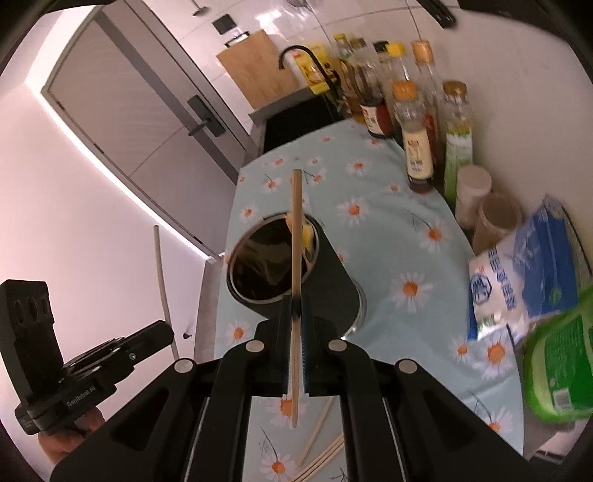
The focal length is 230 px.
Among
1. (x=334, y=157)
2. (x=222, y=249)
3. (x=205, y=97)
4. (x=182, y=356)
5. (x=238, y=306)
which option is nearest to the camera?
(x=238, y=306)

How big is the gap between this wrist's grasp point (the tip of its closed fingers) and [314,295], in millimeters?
72

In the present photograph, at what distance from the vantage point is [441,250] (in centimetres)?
28.9

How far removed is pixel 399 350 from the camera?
249 millimetres

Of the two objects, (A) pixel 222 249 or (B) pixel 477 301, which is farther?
(A) pixel 222 249

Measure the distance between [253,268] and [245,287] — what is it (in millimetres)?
30

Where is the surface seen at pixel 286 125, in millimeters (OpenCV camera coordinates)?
(-36, -588, 1001)

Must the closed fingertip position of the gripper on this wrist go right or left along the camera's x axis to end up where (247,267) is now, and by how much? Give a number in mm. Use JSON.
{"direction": "left", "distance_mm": 53}

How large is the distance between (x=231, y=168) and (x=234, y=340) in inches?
45.75

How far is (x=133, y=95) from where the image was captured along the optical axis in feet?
2.632

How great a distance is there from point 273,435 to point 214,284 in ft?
5.521

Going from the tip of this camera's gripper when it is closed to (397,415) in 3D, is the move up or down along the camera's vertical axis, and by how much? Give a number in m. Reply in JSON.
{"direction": "down", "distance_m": 0.021}

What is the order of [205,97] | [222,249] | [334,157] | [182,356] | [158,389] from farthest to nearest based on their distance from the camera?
[222,249], [182,356], [205,97], [334,157], [158,389]

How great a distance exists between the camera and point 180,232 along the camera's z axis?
167.0cm

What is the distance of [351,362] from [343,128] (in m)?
0.668

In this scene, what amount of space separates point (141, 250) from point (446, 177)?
1.682 meters

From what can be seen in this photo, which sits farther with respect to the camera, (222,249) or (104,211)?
(222,249)

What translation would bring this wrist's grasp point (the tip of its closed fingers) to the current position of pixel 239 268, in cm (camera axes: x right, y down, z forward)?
(-5.9, -1.2, 11.1)

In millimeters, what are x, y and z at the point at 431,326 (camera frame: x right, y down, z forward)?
(179, 104, 244)

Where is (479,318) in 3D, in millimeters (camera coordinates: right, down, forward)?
(231, 90, 203)

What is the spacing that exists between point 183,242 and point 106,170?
89.4 cm

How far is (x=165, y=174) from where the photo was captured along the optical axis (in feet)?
4.135

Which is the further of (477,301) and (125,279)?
(125,279)

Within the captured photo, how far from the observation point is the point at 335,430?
0.221m

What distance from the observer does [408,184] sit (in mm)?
383

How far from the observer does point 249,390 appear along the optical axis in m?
0.063

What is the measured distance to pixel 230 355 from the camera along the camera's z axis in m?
0.073
